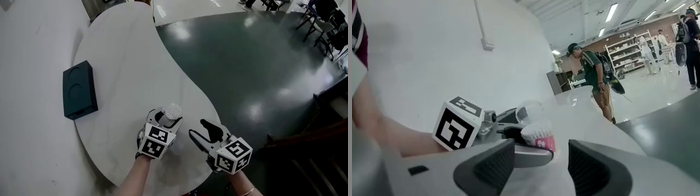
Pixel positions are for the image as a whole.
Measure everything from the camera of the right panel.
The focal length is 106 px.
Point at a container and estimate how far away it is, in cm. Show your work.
Location: (540, 135)
Edge pixels: (524, 140), (553, 134)
Span in the image = sqrt((553 - 524)**2 + (140 - 134)**2) = 30 px
Physical span ~ 4.9 cm
Depth = focal length * physical span / span in the image = 106 * 4.9 / 30 = 17.3 cm
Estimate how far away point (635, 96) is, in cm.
220.3
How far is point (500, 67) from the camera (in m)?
0.791
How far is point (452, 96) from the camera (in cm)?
42.2
